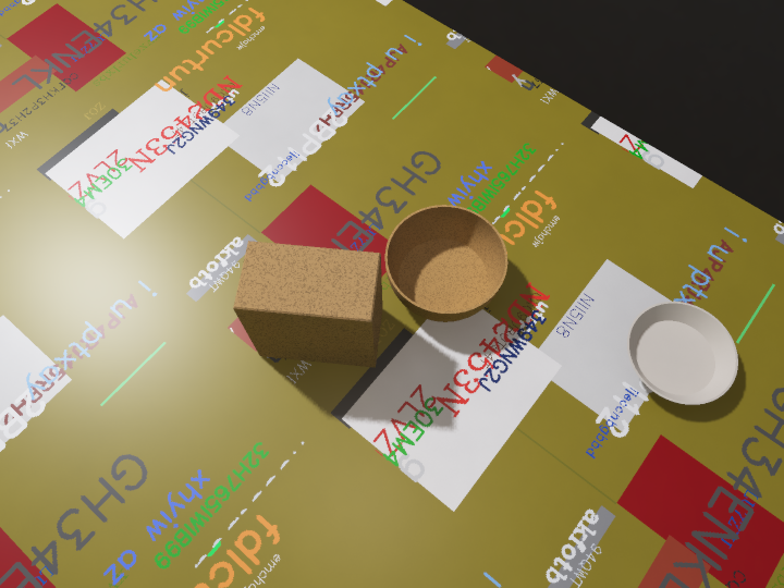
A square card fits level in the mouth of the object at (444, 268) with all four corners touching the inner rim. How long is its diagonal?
6.9 centimeters.
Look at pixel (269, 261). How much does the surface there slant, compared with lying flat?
0°.
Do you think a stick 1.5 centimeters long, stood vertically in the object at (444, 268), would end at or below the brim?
Yes.
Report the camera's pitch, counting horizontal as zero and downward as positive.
65°.
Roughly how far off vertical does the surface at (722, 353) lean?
35°.
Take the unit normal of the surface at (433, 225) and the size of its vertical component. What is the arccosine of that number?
73°.
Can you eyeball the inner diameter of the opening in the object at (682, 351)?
6.0 centimeters.
